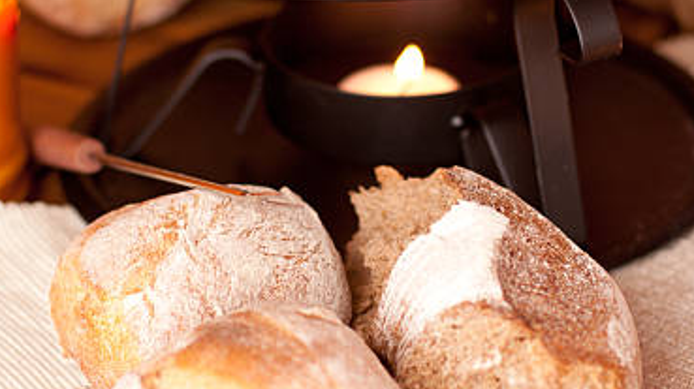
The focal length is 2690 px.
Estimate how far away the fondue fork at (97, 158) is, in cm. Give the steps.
Edge pixels: (29, 141), (282, 196)
Real span ≈ 7.7 cm
Apparent span = sqrt((282 - 29)^2 + (196 - 141)^2) = 259 px
Distance from the camera = focal length * real span / apparent span = 2690 * 7.7 / 259 = 80.0 cm
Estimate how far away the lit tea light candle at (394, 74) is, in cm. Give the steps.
Edge pixels: (337, 87), (459, 82)
Real span ≈ 3.6 cm
Apparent span = sqrt((459 - 337)^2 + (87 - 82)^2) = 122 px
Distance from the camera = focal length * real span / apparent span = 2690 * 3.6 / 122 = 79.4 cm
